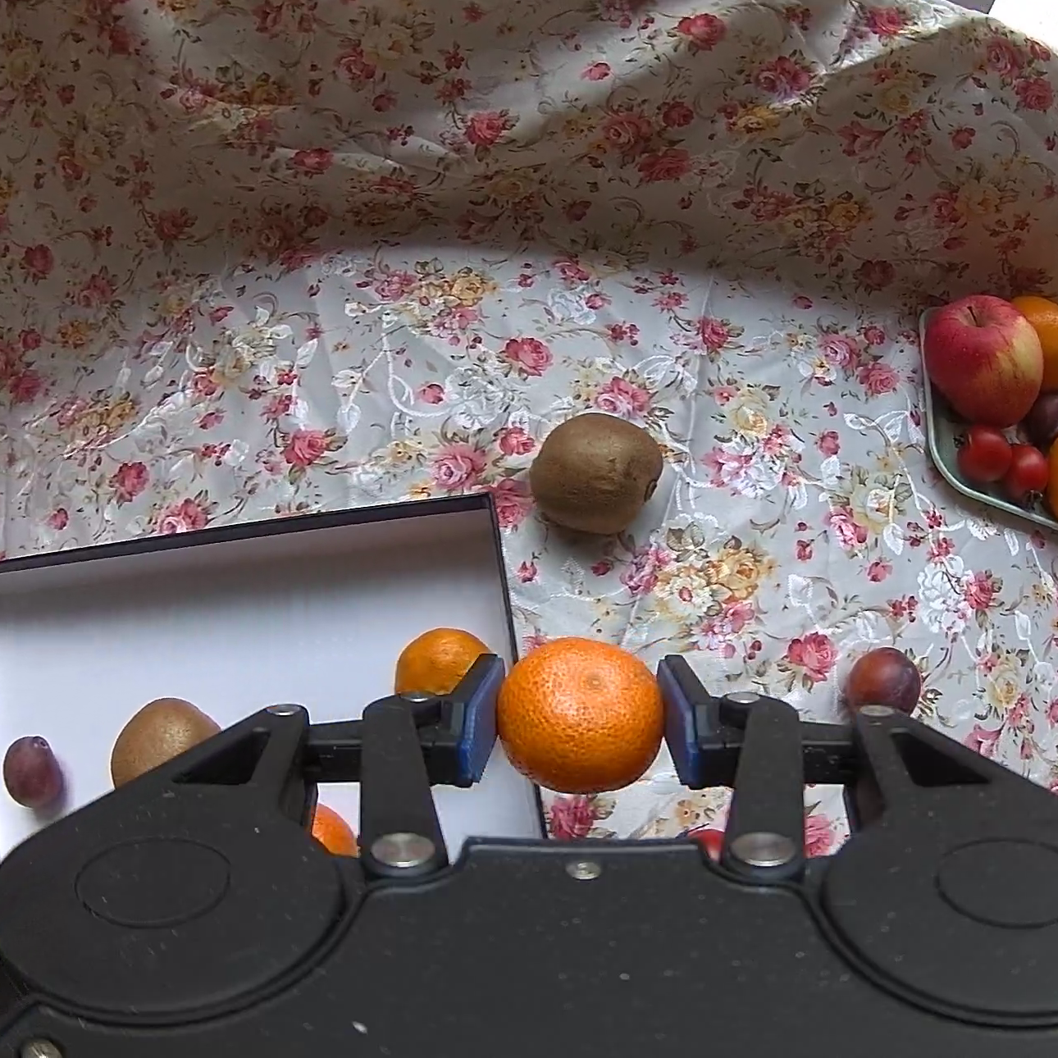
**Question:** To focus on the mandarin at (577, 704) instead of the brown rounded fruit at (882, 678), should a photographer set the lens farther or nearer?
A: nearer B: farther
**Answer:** A

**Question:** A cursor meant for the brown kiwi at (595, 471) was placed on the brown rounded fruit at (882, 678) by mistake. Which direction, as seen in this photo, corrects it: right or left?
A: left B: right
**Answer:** A

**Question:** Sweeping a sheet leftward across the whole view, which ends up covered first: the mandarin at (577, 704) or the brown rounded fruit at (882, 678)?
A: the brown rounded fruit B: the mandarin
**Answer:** A

